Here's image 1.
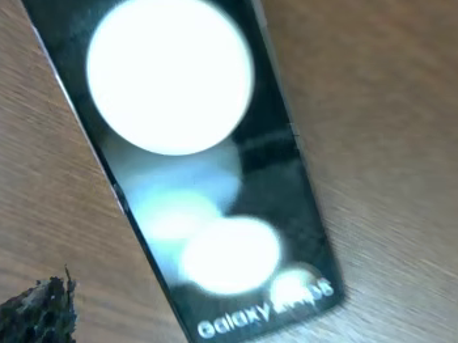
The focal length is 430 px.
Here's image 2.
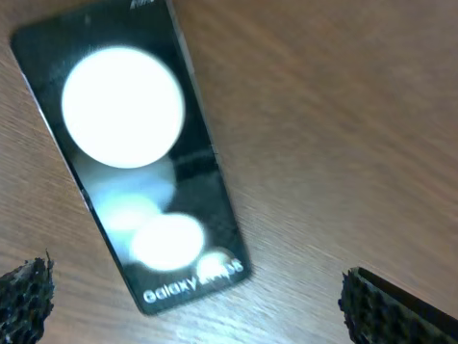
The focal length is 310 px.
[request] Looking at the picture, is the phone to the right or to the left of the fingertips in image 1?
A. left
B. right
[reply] A
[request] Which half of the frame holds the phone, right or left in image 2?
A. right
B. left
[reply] B
